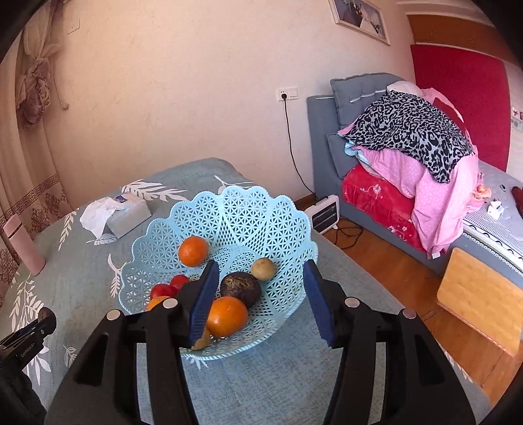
1. What is the true 3D distance from the small tan fruit at (263, 269) to the dark brown fruit at (240, 289)?
1.2 inches
2. How much is the width of the small tan fruit at (263, 269)?
0.9 inches
3. I want the one farther from the camera, the basket or the small heater.
the small heater
4. Please tell me the depth of the small tan fruit at (263, 269) as seen from the camera.
7.8 inches
5. depth from camera for the dark brown fruit at (240, 289)
7.2 inches
